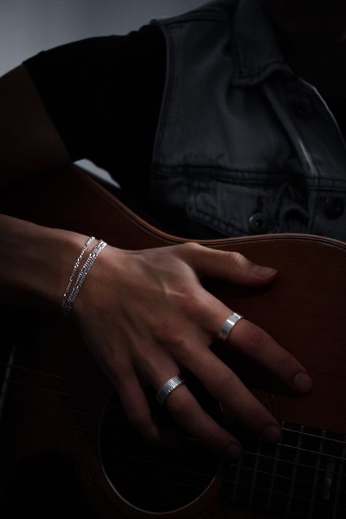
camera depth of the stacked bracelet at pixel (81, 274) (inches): 23
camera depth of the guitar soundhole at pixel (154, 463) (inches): 22
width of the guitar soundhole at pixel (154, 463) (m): 0.10
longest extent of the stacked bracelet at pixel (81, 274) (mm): 64
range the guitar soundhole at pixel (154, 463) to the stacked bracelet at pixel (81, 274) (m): 0.16
